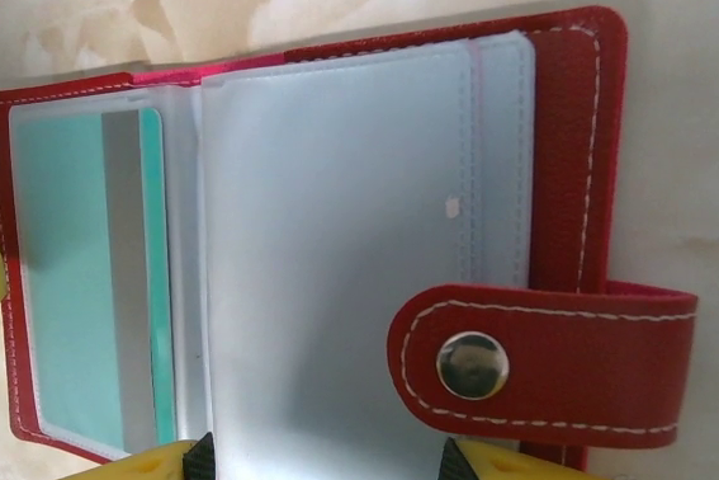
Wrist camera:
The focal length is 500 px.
1. Tap the teal credit card at (71, 283) on its right side, camera view. Does the teal credit card at (71, 283) end up farther or closer, relative to the snap strap at (550, 360)?
farther
2. If pixel size alone were used to judge real size, would that method overestimate or underestimate the snap strap at (550, 360) relative to the teal credit card at (71, 283)?
overestimate
3. On which side of the teal credit card at (71, 283), left or right as the camera sees it, should a brace go so it doesn't tip when the gripper pulls it sideways?
right
4. Suppose the image is a map with north at the top. Is the teal credit card at (71, 283) north of the snap strap at (550, 360)?
yes
5. For a time-of-flight sensor at the lens, would the snap strap at (550, 360) or the teal credit card at (71, 283) return its echo later? Answer the snap strap at (550, 360) or the teal credit card at (71, 283).
the teal credit card
